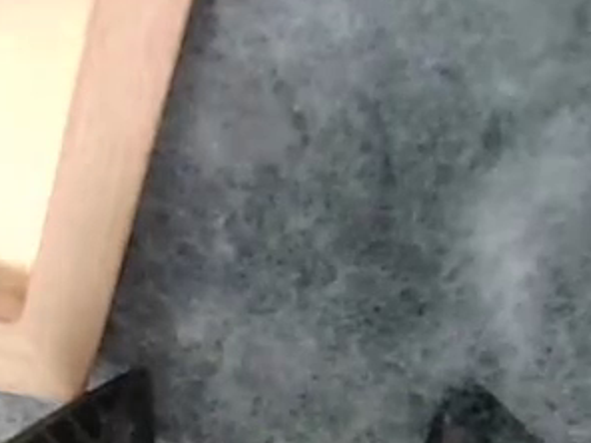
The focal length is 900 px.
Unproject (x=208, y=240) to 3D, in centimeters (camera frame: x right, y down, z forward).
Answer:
(-1.1, 0.2, 11.0)

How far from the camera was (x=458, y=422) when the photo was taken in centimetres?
11.3

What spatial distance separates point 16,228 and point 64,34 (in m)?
0.024

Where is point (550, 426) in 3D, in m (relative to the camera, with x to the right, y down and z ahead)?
(0.033, 0.027, 0.121)

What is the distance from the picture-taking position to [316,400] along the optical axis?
118 millimetres

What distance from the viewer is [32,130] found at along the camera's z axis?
10.3 centimetres

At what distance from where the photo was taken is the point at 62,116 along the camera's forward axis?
0.103 m

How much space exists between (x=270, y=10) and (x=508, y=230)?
39 mm

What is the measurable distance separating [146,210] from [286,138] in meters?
0.019

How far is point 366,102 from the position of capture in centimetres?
10.7

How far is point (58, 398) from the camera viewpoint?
0.350 feet

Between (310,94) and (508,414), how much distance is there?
47 mm

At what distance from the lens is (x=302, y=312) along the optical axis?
114 millimetres

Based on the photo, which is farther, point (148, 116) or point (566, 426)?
point (566, 426)

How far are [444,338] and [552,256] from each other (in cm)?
1.6

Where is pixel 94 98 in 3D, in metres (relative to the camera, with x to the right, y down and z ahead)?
(-0.022, -0.013, 0.097)

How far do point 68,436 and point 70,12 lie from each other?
0.049 m

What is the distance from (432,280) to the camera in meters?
0.114

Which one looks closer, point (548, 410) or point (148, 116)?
point (148, 116)

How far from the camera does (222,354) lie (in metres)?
0.115
